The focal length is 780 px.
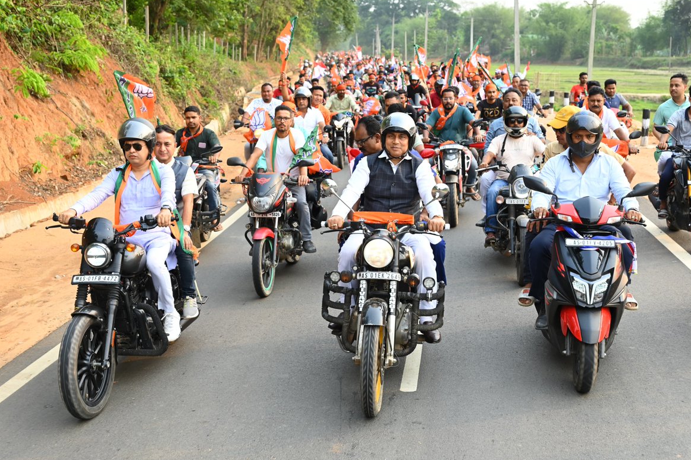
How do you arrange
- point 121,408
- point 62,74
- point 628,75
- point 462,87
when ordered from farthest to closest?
1. point 628,75
2. point 462,87
3. point 62,74
4. point 121,408

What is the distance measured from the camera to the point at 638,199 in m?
12.9

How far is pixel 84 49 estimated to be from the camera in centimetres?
1595

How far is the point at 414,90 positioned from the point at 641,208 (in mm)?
8580

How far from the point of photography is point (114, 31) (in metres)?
19.6

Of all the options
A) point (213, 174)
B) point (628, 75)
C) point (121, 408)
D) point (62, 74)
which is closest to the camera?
point (121, 408)

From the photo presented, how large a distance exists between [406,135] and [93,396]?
2.86m

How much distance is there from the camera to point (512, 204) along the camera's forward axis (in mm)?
8427

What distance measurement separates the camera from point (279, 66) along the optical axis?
65555mm

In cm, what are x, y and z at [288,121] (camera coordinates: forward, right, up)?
(919, -68, 128)

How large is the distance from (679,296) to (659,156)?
153 inches

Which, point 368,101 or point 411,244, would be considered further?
point 368,101

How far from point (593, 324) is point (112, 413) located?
10.5 ft

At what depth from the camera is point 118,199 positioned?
234 inches

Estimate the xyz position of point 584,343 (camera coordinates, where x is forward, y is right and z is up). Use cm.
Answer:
(501, 154, -73)

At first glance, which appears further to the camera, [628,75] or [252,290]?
[628,75]

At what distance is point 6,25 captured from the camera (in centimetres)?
1365

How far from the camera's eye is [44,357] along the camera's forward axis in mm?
6247

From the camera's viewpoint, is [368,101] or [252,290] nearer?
[252,290]

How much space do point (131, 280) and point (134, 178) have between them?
0.90m

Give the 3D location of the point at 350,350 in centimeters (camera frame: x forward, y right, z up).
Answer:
(529, 3, -82)

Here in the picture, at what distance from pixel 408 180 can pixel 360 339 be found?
155 centimetres

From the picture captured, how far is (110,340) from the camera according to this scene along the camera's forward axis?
5.15 metres
